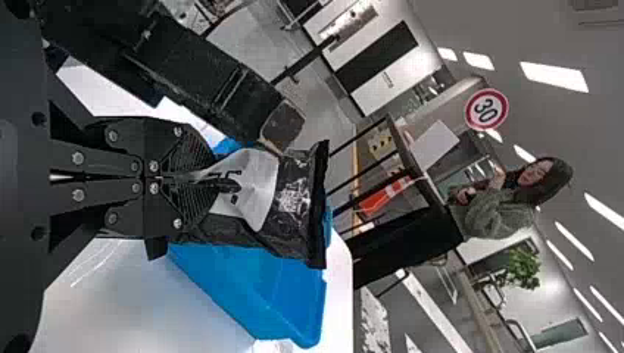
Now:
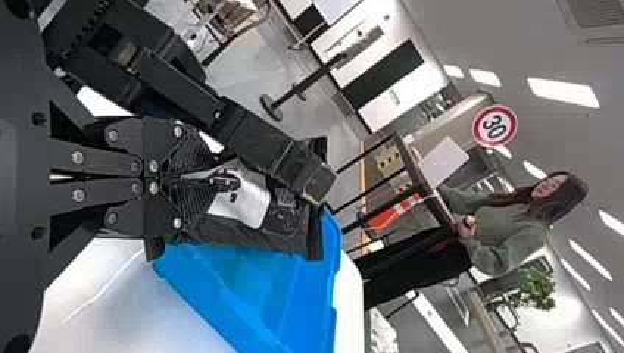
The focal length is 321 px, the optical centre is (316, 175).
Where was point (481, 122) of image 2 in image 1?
[473, 106]
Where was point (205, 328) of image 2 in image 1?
[201, 297]
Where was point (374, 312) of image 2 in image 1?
[364, 291]
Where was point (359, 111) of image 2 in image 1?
[352, 93]
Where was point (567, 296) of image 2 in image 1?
[551, 275]
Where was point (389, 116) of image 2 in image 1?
[382, 99]
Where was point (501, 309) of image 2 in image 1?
[487, 289]
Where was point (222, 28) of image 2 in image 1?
[213, 7]
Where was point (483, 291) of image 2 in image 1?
[471, 272]
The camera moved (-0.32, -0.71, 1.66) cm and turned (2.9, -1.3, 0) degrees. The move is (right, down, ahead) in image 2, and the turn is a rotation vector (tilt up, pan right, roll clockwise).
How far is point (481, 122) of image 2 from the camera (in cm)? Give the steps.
Same point in image 1: (473, 106)
Lens distortion: small
With the camera's turn undone = (473, 106) rotated by (-2.9, 1.3, 0) degrees = (481, 122)
Shift in x = 481 - 481 = 0 px, too small to triangulate
Depth by eye ≈ 333.7 cm
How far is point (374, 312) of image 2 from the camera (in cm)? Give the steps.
Same point in image 1: (364, 291)
Lens distortion: small
With the camera's turn undone = (364, 291) rotated by (-2.9, 1.3, 0) degrees = (373, 310)
Shift in y = 310 - 312 = -2 px, too small to triangulate
Depth by eye ≈ 259.3 cm
